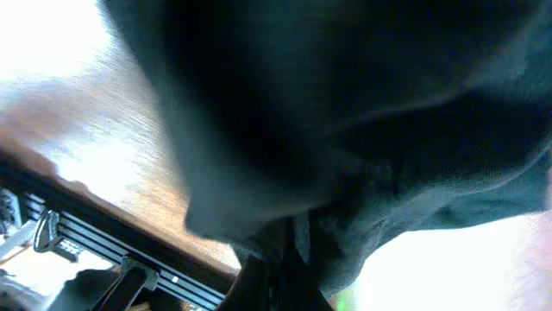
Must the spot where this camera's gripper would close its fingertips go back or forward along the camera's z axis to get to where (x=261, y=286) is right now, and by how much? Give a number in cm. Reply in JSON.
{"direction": "back", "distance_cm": 3.0}

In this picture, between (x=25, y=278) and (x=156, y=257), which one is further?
(x=25, y=278)

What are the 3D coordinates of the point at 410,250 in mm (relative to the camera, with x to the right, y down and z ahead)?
(115, 80, 232)

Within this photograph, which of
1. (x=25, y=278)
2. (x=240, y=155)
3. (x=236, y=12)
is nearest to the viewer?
(x=236, y=12)

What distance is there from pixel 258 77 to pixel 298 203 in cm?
8.7

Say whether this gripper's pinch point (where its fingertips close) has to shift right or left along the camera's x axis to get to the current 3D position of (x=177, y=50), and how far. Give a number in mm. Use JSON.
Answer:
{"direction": "left", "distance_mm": 59}

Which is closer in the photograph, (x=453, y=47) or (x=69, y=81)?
(x=453, y=47)

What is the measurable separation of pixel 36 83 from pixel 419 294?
39.2 centimetres

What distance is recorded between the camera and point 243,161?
0.632 ft

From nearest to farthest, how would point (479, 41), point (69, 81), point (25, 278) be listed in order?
1. point (479, 41)
2. point (69, 81)
3. point (25, 278)

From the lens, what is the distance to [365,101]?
15.7 centimetres

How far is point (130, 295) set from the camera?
1.022ft

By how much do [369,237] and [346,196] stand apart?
38 millimetres

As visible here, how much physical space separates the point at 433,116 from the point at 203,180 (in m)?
0.16

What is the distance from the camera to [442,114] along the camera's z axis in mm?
153

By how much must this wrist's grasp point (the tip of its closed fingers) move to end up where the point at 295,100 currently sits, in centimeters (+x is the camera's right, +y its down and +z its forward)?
(1.3, -6.7, 7.2)

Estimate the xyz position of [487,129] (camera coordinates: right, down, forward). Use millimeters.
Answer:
(115, -14, 148)

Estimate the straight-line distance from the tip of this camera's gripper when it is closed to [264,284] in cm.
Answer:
2.9

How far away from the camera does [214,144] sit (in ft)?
0.64

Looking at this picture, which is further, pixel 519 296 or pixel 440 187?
pixel 519 296

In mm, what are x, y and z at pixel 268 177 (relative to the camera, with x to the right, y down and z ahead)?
(-3, 16, 191)

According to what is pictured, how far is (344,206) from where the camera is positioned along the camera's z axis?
18.7cm

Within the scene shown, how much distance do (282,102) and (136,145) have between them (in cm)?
15.0

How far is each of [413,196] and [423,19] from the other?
9.9cm

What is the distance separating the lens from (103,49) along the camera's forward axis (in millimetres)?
202

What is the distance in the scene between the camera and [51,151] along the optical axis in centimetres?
28.3

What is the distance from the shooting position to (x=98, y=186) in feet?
0.97
